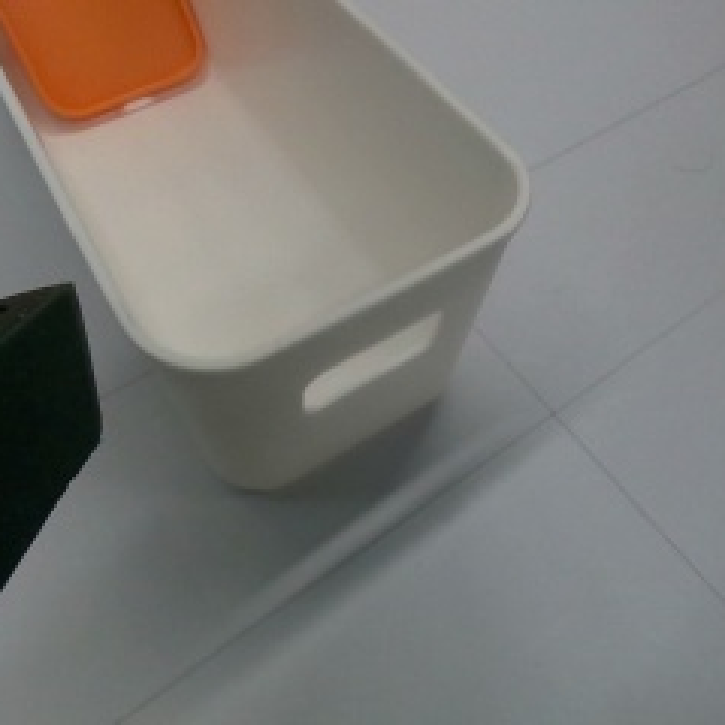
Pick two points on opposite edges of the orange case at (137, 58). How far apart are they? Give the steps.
True span ≈ 7.3 cm
Opposite edges: (22, 58), (200, 58)
Span in pixels = 200 - 22 = 178 px
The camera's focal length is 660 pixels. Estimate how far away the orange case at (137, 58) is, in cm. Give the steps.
Distance = focal length × true span / span in pixels = 660 × 7.3 / 178 = 27.1 cm
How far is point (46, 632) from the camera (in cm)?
18.7
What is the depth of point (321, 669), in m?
0.186
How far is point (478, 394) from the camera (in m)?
0.231
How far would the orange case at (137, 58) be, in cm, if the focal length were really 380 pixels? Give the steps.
Distance = focal length × true span / span in pixels = 380 × 7.3 / 178 = 15.6 cm
